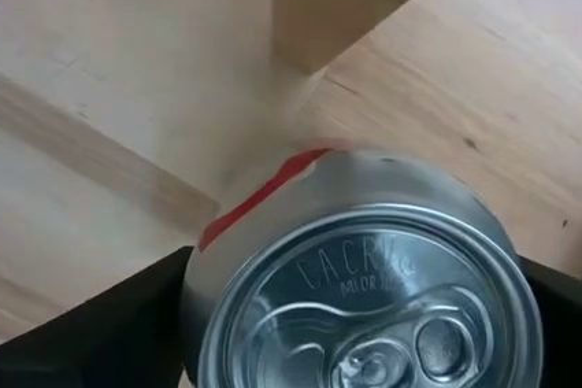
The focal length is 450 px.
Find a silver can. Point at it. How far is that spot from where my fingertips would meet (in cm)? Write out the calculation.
Where the fingertips would meet: at (350, 267), depth: about 10.9 cm
Silver can: at (362, 321), depth: about 7.5 cm
Forward = object depth - fingertip depth = 7.5 - 10.9 = -3.4 cm
Right of the fingertips: about -0.1 cm
Down from the fingertips: about 0.3 cm
Straight-line distance = sqrt(forward^2 + right^2 + down^2) = sqrt((-3.4)^2 + (-0.1)^2 + 0.3^2) = 3.4 cm
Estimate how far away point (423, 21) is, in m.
0.175
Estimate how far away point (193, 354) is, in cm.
7.5
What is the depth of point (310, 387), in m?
0.075
